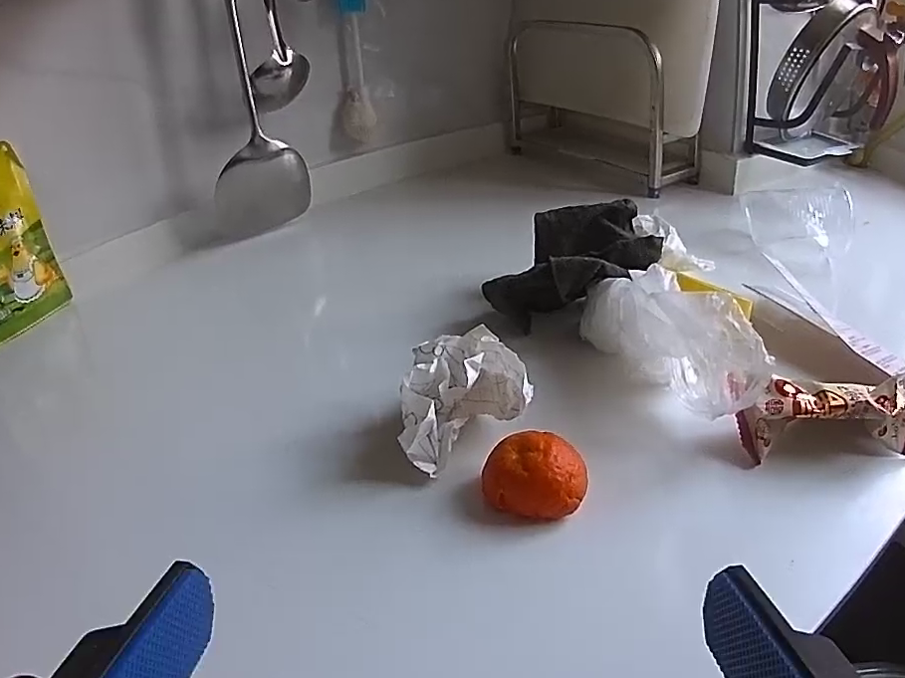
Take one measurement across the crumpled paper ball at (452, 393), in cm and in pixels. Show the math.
True size ~ 6.4 cm
Endpoints: (400, 431), (511, 350)
Size in the image = sqrt((511 - 400)**2 + (431 - 350)**2) = 137 px
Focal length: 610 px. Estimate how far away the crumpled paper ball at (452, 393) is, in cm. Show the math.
Distance from the camera = focal length * true size / size in the image = 610 * 6.4 / 137 = 28.5 cm
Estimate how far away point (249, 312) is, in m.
0.440
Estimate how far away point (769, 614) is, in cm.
8.8
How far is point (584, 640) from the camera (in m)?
0.216
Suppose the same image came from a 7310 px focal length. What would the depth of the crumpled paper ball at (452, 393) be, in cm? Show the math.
Distance from the camera = focal length * true size / size in the image = 7310 * 6.4 / 137 = 341.5 cm
